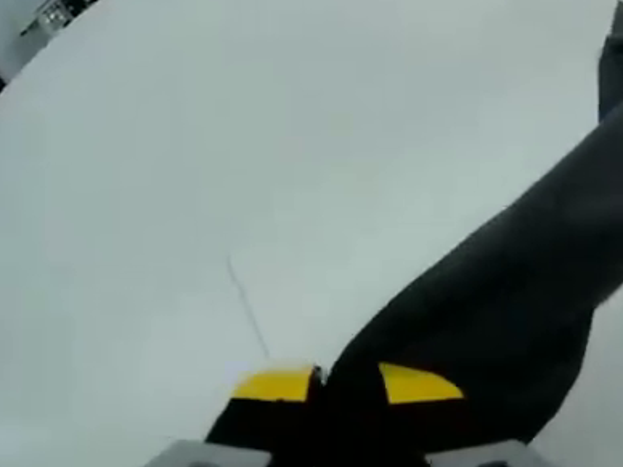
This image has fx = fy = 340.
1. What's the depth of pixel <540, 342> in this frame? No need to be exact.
I'd estimate 11 cm.
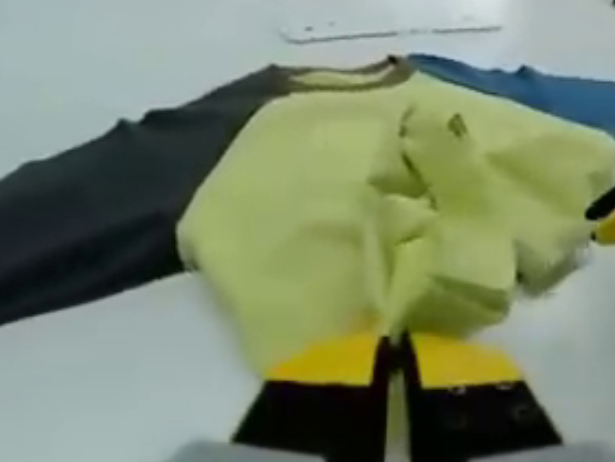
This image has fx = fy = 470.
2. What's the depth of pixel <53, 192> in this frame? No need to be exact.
I'd estimate 26 cm.
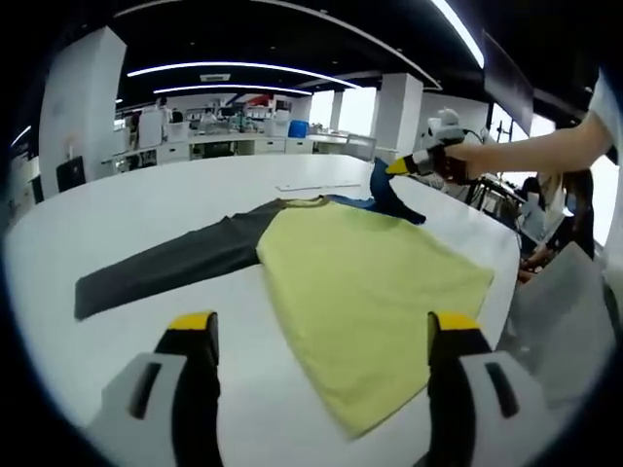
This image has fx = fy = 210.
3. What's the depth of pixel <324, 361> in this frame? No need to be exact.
I'd estimate 16 cm.
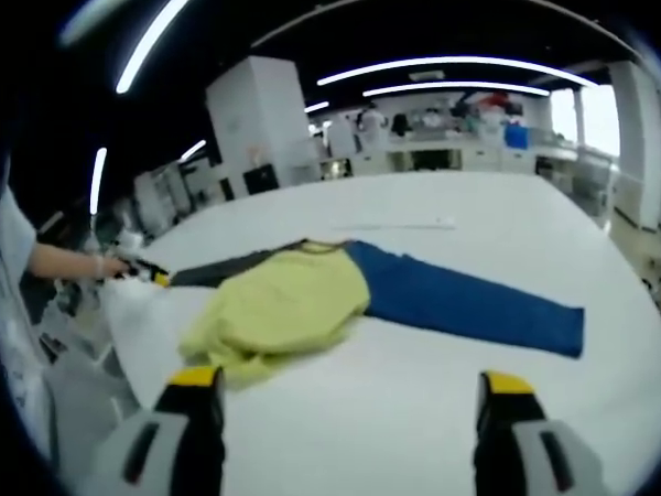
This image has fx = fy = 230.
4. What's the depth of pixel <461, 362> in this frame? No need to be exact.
I'd estimate 20 cm.
